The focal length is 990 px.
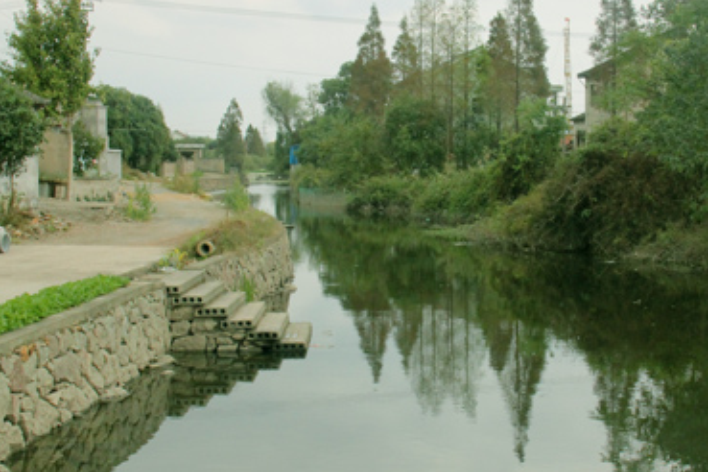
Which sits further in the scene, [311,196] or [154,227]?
[311,196]

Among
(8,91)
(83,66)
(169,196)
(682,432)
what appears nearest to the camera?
(682,432)

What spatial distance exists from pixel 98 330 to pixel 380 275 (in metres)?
13.9

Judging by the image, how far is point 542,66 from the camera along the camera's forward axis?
6339cm

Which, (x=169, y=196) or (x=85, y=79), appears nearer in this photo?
(x=85, y=79)

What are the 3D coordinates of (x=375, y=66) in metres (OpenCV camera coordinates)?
(1.44, -11.26, 65.95)

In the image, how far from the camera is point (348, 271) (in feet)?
84.0

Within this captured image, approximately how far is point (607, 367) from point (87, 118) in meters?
37.6

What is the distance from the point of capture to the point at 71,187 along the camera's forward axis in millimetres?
32223

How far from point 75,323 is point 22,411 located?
152cm

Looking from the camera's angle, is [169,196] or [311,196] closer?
[169,196]

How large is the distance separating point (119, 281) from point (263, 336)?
7.56 feet

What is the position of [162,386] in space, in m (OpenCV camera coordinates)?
(-2.27, 1.79, 11.95)

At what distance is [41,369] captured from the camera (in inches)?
378

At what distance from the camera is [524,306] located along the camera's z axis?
18.9 m

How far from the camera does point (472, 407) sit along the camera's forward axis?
1104cm

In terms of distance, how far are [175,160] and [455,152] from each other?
32624 millimetres

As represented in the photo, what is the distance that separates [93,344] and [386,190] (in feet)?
143

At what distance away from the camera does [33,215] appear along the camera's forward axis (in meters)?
22.0

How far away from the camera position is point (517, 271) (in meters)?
25.3

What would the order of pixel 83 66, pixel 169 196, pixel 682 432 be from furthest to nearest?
pixel 169 196
pixel 83 66
pixel 682 432

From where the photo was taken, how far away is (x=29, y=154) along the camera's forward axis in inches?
867

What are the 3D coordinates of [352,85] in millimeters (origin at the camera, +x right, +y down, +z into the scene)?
(-92, -10370, 68570)
